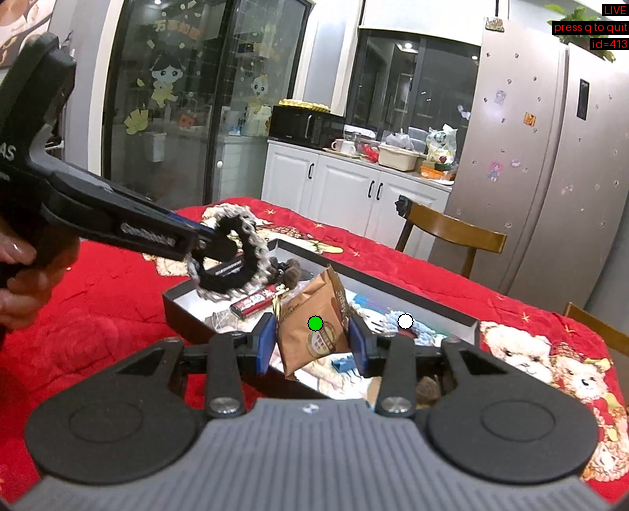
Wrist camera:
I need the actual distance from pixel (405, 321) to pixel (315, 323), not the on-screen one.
0.8 feet
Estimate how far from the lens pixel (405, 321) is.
1.1 feet
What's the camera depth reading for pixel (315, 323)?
0.4 feet
